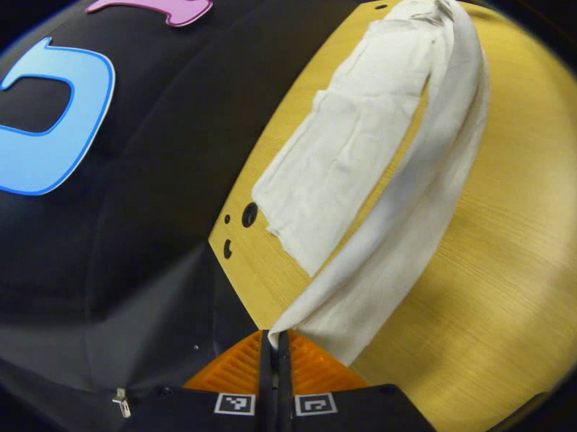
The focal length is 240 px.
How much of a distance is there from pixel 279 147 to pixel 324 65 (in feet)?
0.941

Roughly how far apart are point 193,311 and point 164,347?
14.1 cm

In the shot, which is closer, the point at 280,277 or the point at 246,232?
the point at 280,277

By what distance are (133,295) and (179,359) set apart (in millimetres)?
220

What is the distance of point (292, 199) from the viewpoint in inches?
15.92

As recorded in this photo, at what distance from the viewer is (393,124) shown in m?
0.288

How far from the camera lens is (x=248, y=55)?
0.399 m

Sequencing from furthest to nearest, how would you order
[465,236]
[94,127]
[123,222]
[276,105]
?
1. [276,105]
2. [123,222]
3. [94,127]
4. [465,236]

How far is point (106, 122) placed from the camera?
28.6cm

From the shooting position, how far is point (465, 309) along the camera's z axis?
6.28 inches

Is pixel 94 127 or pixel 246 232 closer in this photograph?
pixel 94 127

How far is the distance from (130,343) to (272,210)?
1.629ft

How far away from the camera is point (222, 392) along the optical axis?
0.209ft

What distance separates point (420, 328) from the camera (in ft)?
0.609

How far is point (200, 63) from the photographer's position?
0.347 meters

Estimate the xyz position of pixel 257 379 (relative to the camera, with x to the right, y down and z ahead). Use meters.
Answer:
(-0.012, 0.079, 0.076)

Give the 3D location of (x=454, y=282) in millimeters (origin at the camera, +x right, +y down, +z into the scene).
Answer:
(164, 70, 179)

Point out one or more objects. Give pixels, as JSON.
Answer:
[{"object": "wooden table", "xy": [511, 253]}]
